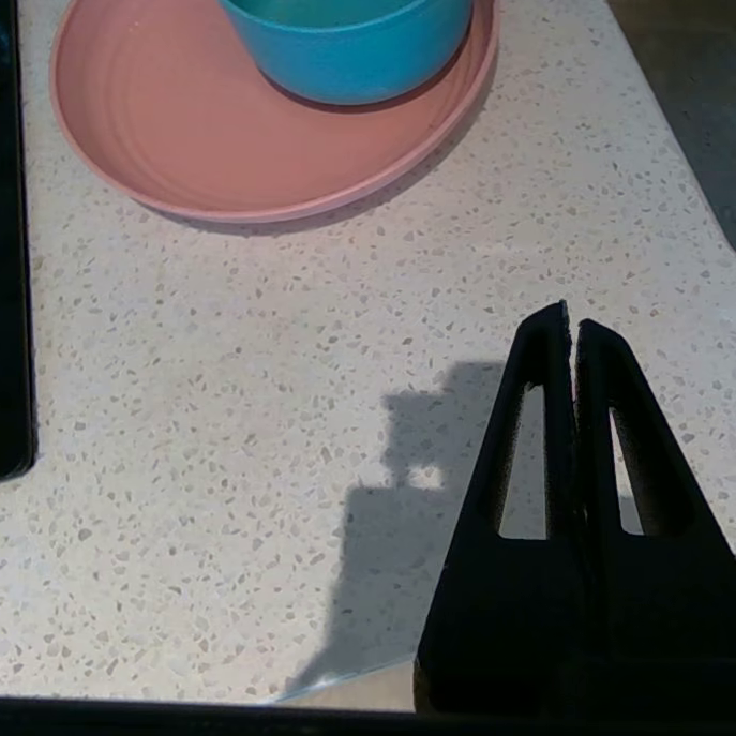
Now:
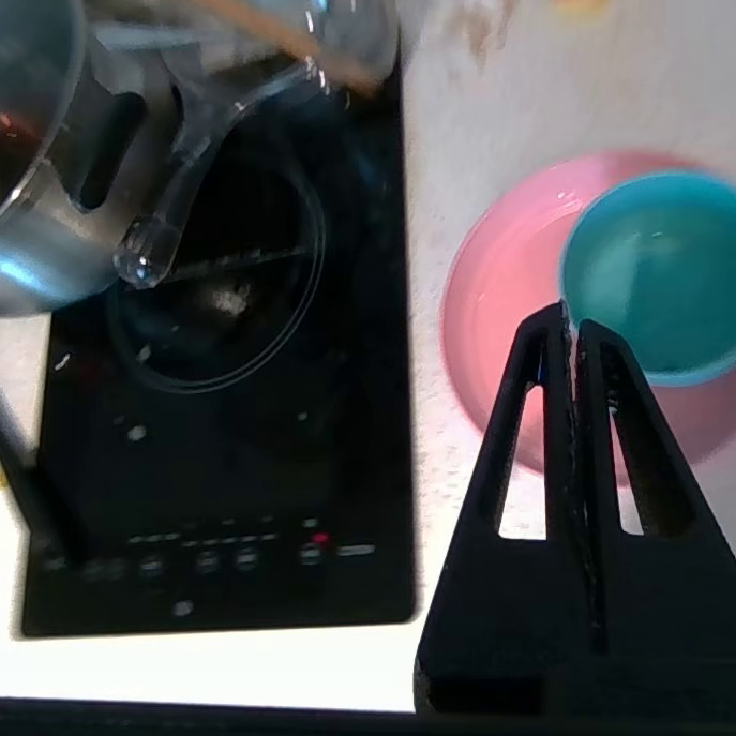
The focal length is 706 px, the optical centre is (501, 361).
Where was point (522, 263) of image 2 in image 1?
[171, 17]
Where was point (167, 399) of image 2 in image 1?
out of view
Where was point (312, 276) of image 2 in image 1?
out of view
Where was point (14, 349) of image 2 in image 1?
out of view
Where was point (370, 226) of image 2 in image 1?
out of view
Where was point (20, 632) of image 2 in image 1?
out of view
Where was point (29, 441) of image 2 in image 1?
out of view
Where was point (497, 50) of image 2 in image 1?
out of view
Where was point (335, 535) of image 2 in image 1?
out of view
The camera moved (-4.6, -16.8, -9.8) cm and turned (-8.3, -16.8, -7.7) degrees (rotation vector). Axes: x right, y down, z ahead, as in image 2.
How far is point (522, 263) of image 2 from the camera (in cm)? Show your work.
Match in image 1: (171, 17)
Lens distortion: small
Corrected for the turn = (171, 17) rotated by (8.3, 16.8, 7.7) degrees = (435, -114)
Disparity in y = -114 - 263 = -377 px
Pixels from centre = -114 - 361 = -475 px
Depth = (focal length * move down - pixels from centre * move ahead) / disparity = (706 * (-16.8) - (-475) * (-9.8)) / (-377) = (-11860.8 - 4655) / (-377) = -16515.8 / (-377) = 43.8 cm
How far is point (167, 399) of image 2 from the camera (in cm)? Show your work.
Match in image 1: out of view, so can't triangulate
Estimated depth ~ 48.9 cm
